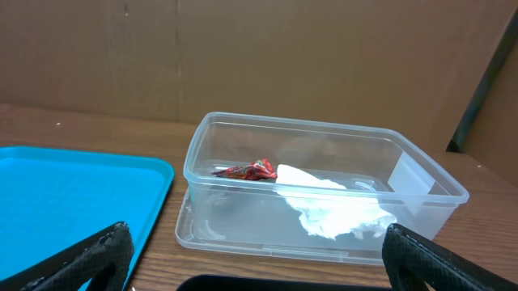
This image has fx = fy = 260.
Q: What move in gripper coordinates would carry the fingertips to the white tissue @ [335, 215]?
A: Right 8.9 centimetres, down 12.9 centimetres and forward 16.9 centimetres
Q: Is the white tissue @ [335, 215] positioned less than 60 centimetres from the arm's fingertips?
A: Yes
